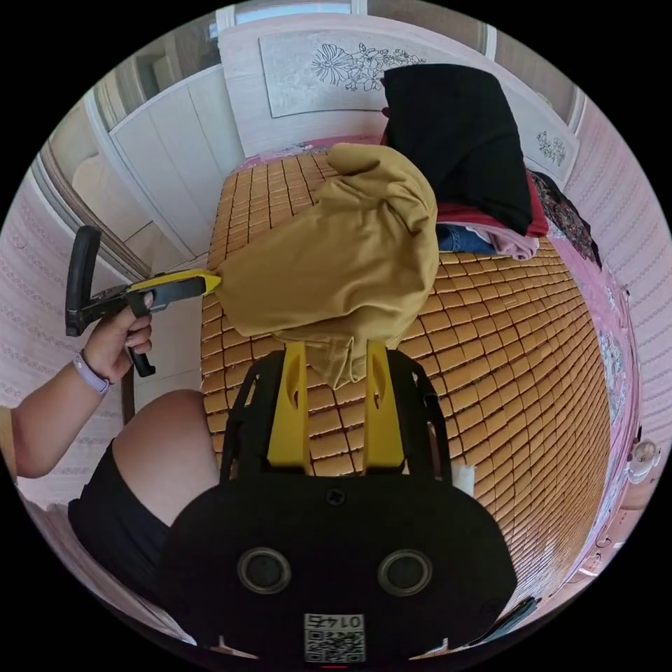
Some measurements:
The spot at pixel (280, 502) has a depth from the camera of 4.2 centimeters.
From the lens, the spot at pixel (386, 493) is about 4.3 centimeters away.
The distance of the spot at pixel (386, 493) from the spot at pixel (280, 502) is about 2.9 centimeters.
